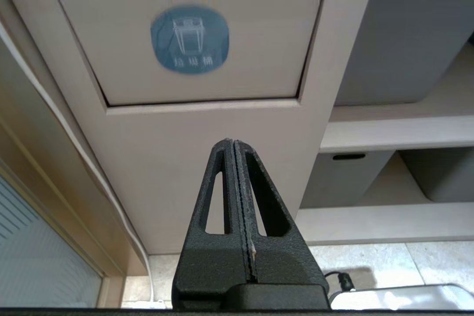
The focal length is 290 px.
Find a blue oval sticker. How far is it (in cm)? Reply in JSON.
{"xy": [188, 27], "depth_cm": 34.2}
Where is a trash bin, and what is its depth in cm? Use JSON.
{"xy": [345, 172], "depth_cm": 72.6}
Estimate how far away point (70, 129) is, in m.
0.406
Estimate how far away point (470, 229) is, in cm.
80.8
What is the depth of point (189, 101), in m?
0.437
